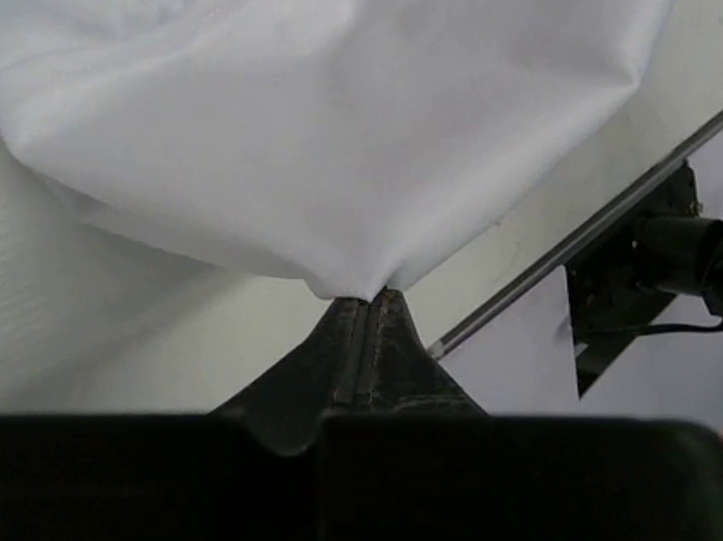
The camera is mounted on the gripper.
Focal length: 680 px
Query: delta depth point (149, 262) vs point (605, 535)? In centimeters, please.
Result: 26.1 centimetres
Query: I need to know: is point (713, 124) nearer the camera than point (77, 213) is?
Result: no
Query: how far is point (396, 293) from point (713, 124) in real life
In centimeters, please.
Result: 61.4 centimetres
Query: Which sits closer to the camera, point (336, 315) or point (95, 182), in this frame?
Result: point (336, 315)
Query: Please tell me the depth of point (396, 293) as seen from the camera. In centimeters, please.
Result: 13.9 centimetres
